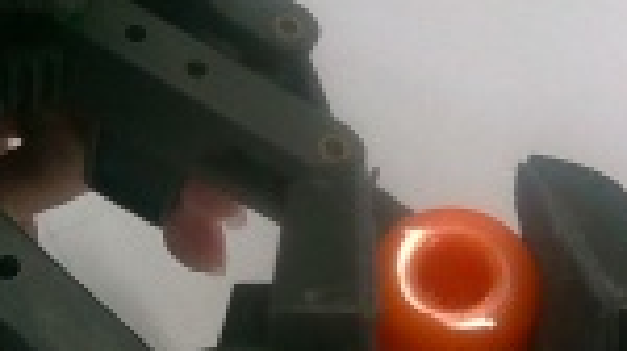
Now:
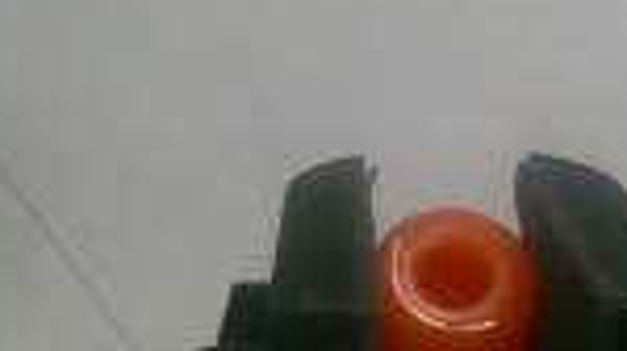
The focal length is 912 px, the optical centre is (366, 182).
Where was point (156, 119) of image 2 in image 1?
[441, 75]
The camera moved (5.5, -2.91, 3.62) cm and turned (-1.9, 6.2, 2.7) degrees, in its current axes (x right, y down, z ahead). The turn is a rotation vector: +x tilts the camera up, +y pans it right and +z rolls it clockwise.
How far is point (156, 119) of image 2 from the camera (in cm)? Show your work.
In image 1: (441, 75)
Lens distortion: small
With the camera's turn undone = (441, 75) rotated by (1.9, -6.2, -2.7) degrees = (336, 43)
Shift in x = 336 - 156 = 180 px
Pixels from centre = 336 - 366 = -30 px
Depth = (focal length * move right - pixels from centre * move ahead) / shift = (912 * 5.5 - (-30) * 3.62) / 180 = (5016 - (-108.6)) / 180 = 5124.6 / 180 = 28.5 cm
